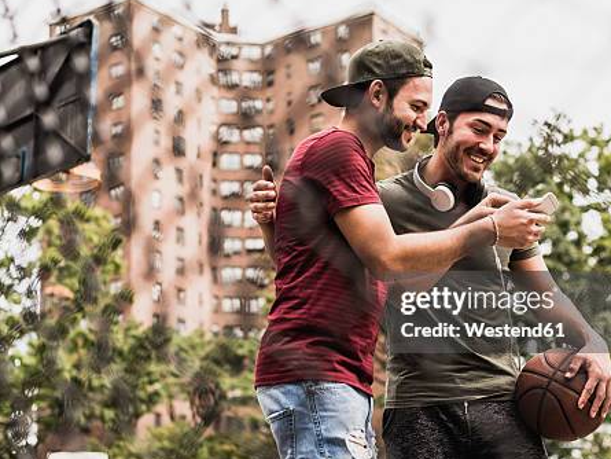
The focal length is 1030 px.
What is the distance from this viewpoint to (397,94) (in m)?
1.08

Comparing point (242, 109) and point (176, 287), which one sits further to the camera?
point (176, 287)

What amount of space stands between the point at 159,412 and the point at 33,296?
4483mm

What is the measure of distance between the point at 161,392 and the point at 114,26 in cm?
985

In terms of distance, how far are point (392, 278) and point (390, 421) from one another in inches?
13.7

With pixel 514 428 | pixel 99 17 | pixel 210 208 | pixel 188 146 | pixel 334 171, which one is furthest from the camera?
pixel 99 17

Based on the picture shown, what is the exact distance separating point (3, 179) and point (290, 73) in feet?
4.93

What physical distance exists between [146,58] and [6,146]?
1.35 feet

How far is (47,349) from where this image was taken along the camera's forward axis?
32.9 ft

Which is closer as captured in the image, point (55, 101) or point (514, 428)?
point (514, 428)

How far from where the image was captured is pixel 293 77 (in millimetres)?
1220

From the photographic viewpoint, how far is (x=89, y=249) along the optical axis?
964 cm

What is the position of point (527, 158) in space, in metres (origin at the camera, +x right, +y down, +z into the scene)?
(0.37, -0.12, 1.72)

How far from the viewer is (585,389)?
1.27 meters

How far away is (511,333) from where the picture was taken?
52.7 inches

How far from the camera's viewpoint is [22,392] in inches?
367

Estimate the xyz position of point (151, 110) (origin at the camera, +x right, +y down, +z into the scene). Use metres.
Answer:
(-0.35, -0.27, 2.35)

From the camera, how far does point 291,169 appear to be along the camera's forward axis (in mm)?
1063

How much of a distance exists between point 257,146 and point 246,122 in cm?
8

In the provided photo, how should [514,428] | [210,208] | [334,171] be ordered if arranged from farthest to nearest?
[210,208] > [514,428] > [334,171]

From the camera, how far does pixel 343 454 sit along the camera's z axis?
38.6 inches

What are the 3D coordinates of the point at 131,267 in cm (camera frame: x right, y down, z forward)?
(-160, 35, 944)

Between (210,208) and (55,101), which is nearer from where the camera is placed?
(210,208)
